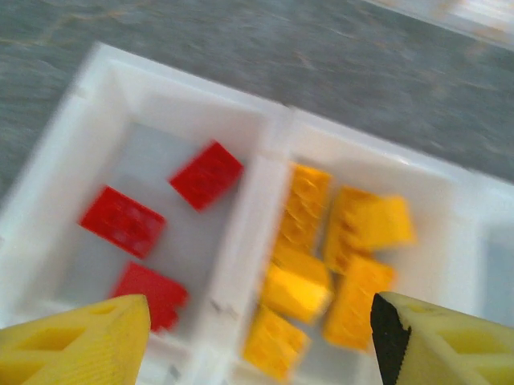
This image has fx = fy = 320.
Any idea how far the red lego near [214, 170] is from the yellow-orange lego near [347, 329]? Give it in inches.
5.7
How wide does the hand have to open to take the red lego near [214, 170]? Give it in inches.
1.8
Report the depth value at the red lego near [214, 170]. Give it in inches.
9.0
